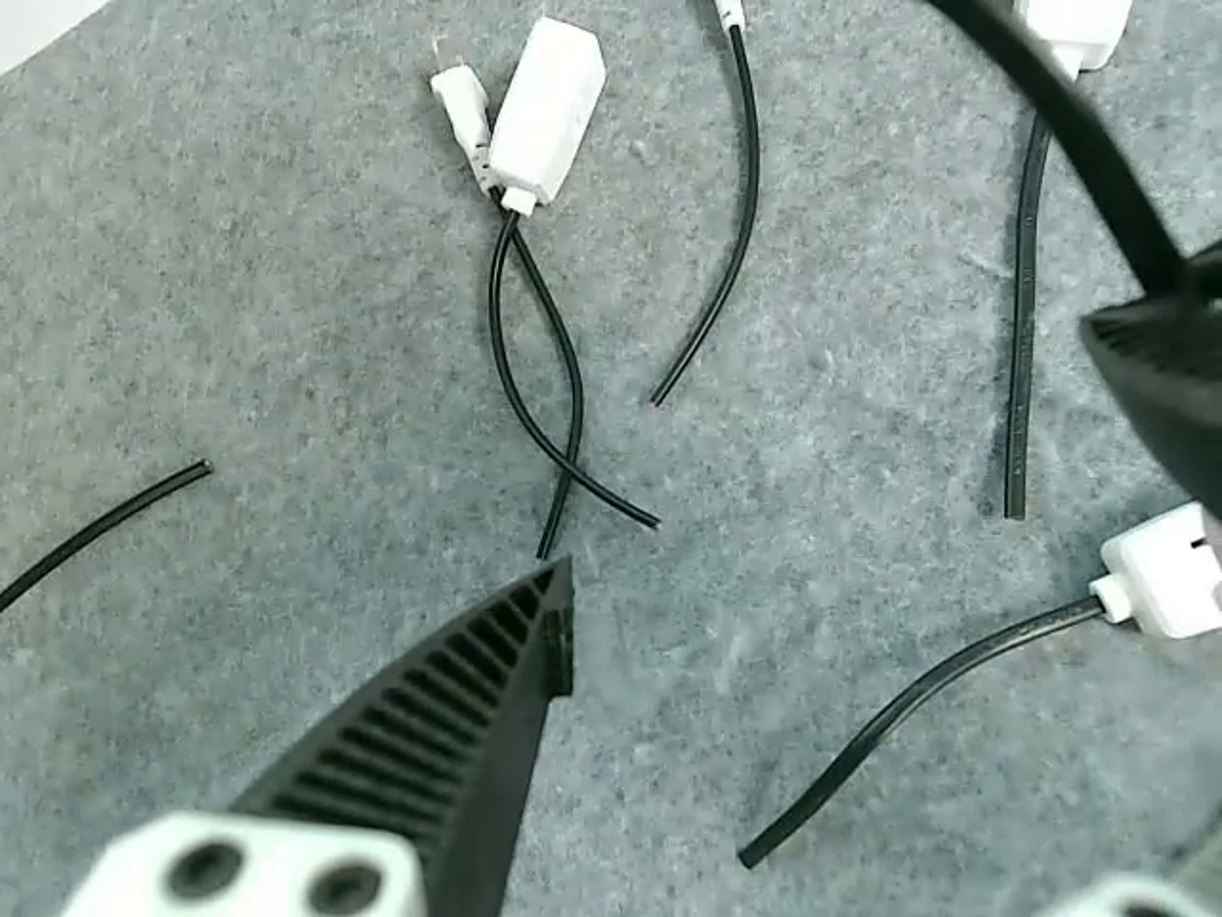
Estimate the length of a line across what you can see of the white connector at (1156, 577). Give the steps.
Actual span ≈ 2.8 cm
Opposite edges: (1140, 526), (1175, 637)
Span in pixels = √((1175 - 1140)² + (637 - 526)²) = 116 px
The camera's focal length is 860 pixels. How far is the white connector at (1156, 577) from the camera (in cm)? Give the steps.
Distance = focal length · actual span / span in pixels = 860 · 2.8 / 116 = 20.8 cm
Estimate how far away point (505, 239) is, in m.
0.28
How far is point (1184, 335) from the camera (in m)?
0.10
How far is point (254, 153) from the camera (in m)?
0.31
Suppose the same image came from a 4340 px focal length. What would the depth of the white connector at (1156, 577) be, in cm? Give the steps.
Distance = focal length · actual span / span in pixels = 4340 · 2.8 / 116 = 104.8 cm
